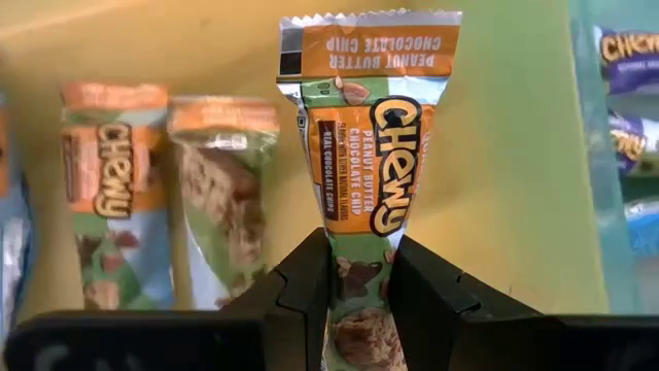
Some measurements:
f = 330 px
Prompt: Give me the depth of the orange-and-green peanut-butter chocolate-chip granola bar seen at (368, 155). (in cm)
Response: 7.4 cm.

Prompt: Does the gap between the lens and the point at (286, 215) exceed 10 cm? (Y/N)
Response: Y.

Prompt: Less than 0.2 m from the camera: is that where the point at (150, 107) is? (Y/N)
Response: Y.

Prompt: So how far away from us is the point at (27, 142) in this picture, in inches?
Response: 4.9 in.

